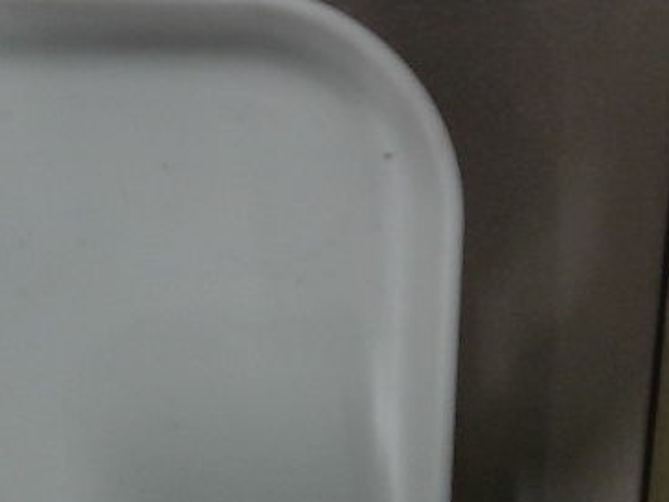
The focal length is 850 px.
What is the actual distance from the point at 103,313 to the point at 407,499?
0.198 ft

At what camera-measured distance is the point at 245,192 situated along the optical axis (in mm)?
135

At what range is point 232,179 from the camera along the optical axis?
0.135m

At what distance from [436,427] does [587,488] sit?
1.21 inches

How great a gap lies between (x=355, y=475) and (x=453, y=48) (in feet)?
0.240

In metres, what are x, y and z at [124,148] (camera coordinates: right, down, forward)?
(-0.033, -0.016, 0.133)

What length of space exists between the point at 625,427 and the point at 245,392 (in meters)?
0.066

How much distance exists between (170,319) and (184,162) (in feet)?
0.084

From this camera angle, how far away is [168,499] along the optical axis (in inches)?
5.74

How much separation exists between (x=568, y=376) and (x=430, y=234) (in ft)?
0.116

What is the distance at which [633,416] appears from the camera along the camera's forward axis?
0.485 feet

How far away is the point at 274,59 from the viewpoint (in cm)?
13.1

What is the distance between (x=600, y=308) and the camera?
0.469ft

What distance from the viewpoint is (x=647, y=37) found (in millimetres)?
132

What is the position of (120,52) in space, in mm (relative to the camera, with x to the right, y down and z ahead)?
(-33, -30, 130)

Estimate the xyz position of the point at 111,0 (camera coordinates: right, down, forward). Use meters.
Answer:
(-0.033, -0.037, 0.126)

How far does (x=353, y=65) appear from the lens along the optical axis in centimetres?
13.1

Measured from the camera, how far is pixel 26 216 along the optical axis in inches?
5.31
